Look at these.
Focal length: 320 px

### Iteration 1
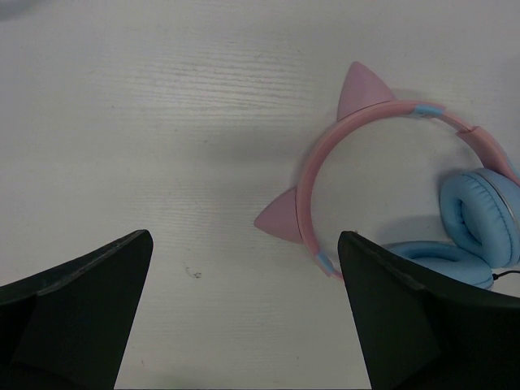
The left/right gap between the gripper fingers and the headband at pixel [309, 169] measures 53mm right.

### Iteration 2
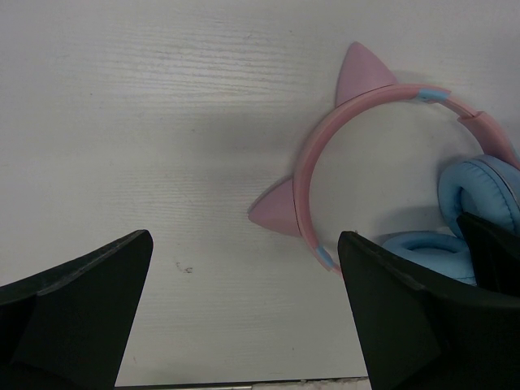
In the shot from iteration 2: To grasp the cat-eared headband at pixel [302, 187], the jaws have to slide right.
